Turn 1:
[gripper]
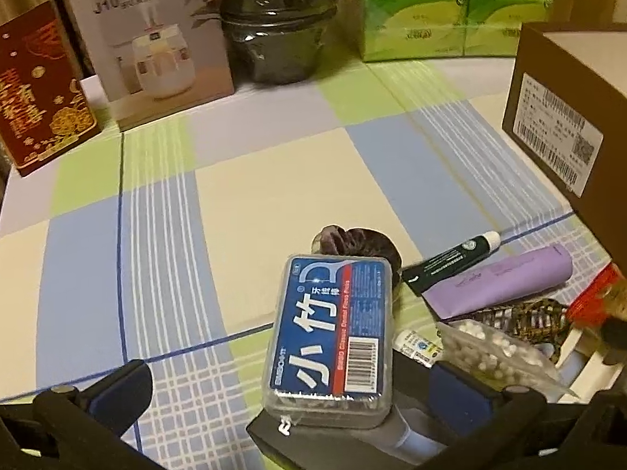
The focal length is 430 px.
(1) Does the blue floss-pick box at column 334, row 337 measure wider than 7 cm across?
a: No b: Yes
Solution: a
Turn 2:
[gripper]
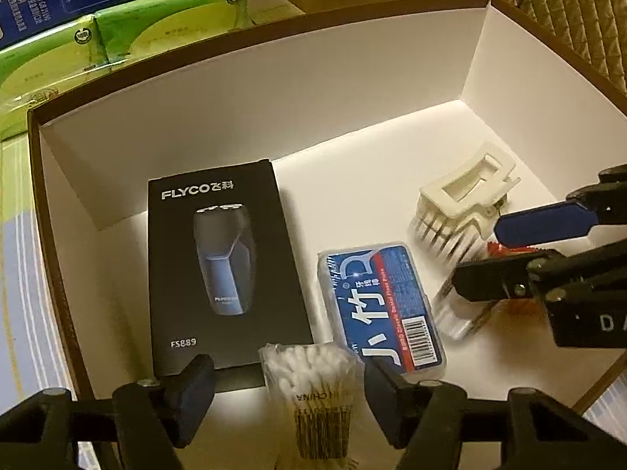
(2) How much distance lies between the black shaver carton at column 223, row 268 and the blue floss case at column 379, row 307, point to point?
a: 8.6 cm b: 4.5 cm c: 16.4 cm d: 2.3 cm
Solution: a
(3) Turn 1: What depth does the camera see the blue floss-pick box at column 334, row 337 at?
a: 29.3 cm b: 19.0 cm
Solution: b
